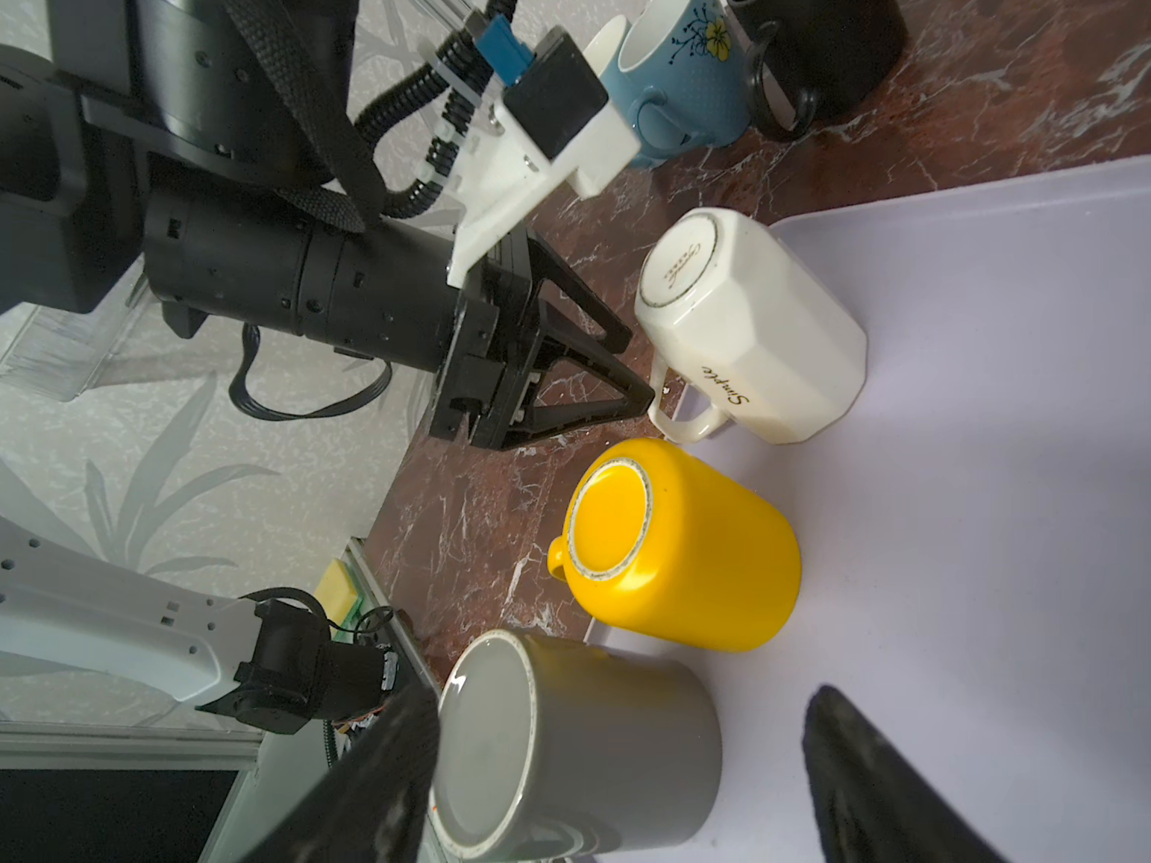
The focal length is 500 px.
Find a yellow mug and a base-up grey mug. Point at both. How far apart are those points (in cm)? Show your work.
Yellow mug: at (673, 553), depth ≈ 19.6 cm
Base-up grey mug: at (579, 746), depth ≈ 19.2 cm
Gap in the image plane ≈ 7.7 cm
Depth gap = 19.6 − 19.2 = 0.4 cm
Total distance = √(gap in the image plane² + depth gap²) = √(7.7² + 0.4²) = 7.7 cm
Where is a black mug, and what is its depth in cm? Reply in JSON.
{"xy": [823, 22], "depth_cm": 30.8}
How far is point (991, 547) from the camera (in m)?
0.20
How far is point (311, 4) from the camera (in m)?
0.15
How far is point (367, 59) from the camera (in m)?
0.70
